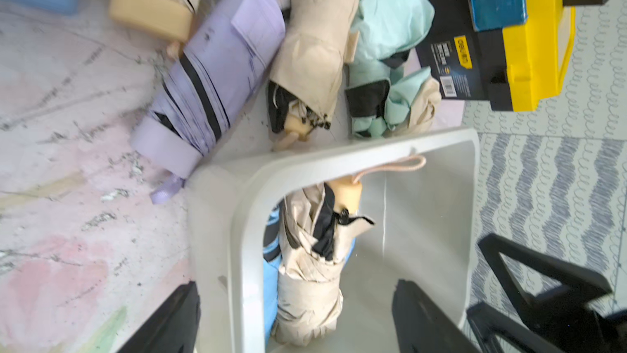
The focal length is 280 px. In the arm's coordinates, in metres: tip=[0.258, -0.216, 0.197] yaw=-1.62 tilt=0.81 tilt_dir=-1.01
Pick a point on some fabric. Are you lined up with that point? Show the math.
Fabric: at (215, 75)
Where the gripper would land, going straight down: (249, 265)
Gap right in the image: about 0.032 m, ignoring height (the point only appears left of the landing spot because of the viewpoint)
Gap up in the image: about 0.094 m
Image right, in the arm's axes = (cos(yaw), sin(yaw)) = (cos(-1.62), sin(-1.62)) = (-0.049, -0.999)
Image up, in the arm's axes = (-sin(yaw), cos(yaw)) = (0.999, -0.049)
Move = gap right * image right + gap up * image up = 0.032 * (-0.049, -0.999) + 0.094 * (0.999, -0.049) = (0.092, -0.037) m
Goal = tip + move = (0.258, -0.216) + (0.092, -0.037) = (0.350, -0.253) m
Distance to move = sqrt(0.092^2 + (-0.037)^2) = 0.099 m
Lined up (within 0.02 m)? 0.099 >= 0.02, so no
